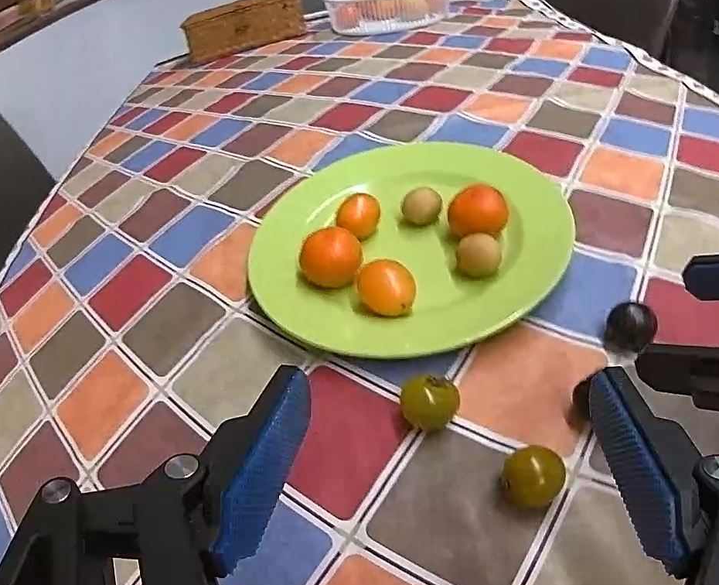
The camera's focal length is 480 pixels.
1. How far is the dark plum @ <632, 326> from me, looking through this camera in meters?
0.217 metres
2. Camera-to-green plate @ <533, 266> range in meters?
0.265 metres
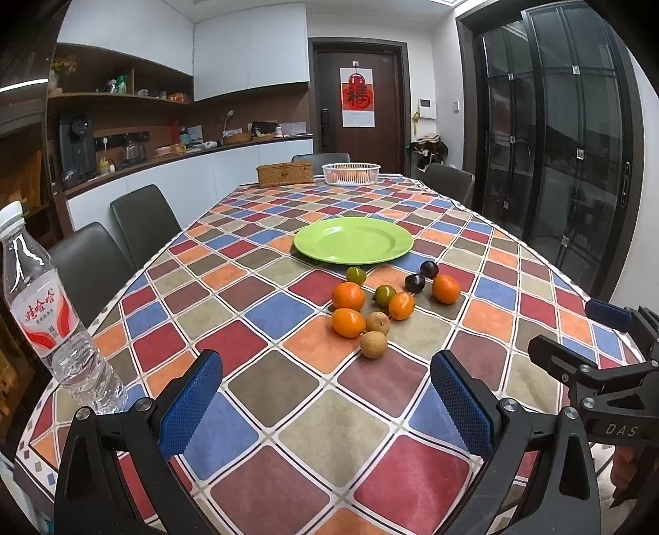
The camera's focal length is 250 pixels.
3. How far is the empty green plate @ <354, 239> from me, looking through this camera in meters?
0.484 metres
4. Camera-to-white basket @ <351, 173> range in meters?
0.979 metres
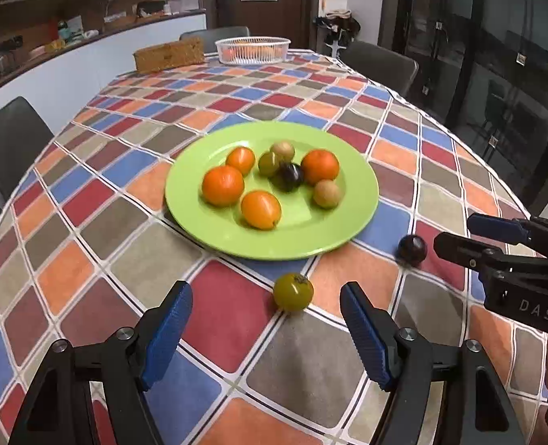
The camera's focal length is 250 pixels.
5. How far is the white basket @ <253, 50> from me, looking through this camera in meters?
0.654 metres
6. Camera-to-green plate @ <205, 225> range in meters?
0.200 metres
